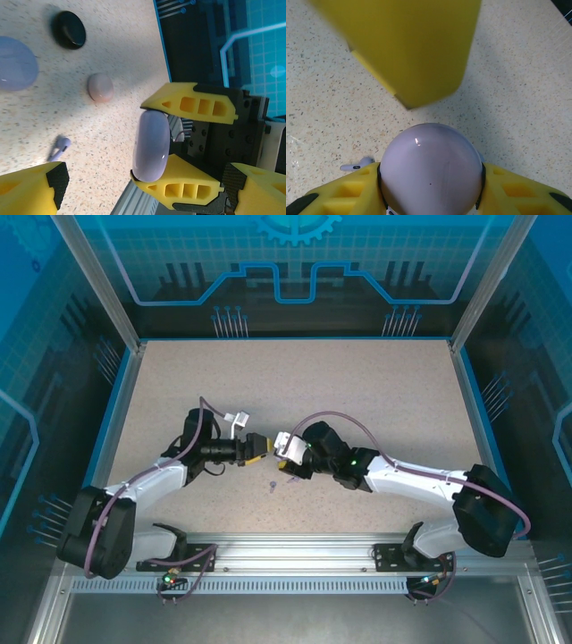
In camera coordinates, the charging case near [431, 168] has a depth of 7 centimetres.
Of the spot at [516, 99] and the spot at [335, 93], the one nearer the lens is the spot at [335, 93].
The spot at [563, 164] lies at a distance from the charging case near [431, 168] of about 30 centimetres.
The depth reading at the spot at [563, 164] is 27 centimetres.
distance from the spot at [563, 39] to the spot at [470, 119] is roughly 37 centimetres
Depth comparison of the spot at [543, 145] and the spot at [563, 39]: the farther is the spot at [563, 39].
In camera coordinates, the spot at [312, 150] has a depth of 19 centimetres.
